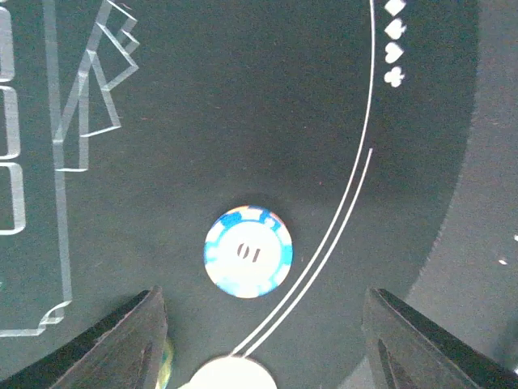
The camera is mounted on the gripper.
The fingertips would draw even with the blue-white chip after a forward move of five centimetres.
